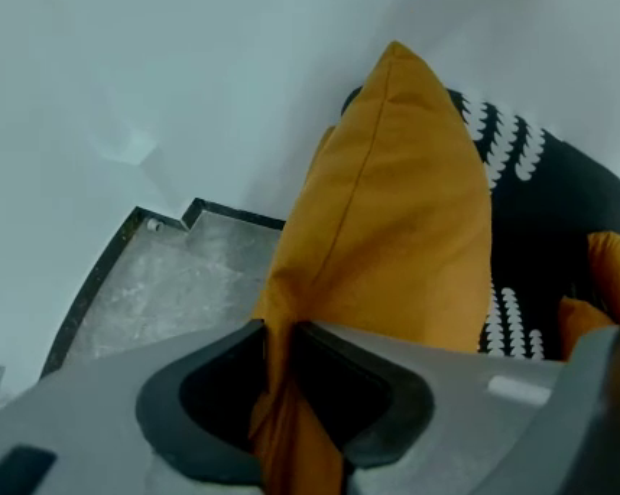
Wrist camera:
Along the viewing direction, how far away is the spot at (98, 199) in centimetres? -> Somewhere near 66.0 cm.
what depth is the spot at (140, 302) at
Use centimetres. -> 73.6 cm from the camera.
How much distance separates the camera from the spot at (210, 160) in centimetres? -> Depth: 56.8 cm.
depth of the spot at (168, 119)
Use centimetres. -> 45.2 cm, roughly.
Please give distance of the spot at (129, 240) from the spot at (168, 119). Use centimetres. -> I'd say 68.8 cm.
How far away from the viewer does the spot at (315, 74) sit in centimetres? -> Estimated at 31.5 cm.
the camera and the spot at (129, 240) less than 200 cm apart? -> Yes
